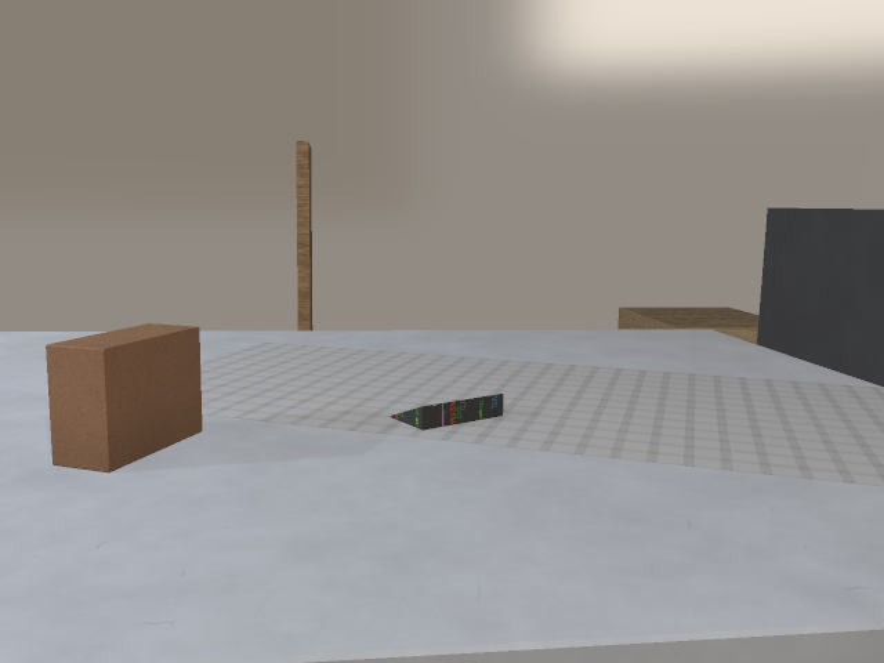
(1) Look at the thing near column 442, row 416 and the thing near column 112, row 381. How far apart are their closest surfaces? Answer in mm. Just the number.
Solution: 140
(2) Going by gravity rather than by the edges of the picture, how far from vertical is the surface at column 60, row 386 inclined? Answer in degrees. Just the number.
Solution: 0
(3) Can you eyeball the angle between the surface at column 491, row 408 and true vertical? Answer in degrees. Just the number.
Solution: 0
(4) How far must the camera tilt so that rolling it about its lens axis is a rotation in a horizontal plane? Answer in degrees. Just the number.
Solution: 81
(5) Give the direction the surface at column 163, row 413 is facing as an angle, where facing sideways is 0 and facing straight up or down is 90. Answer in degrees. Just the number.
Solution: 0
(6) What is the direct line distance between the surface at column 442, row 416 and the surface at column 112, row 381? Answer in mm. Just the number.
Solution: 234
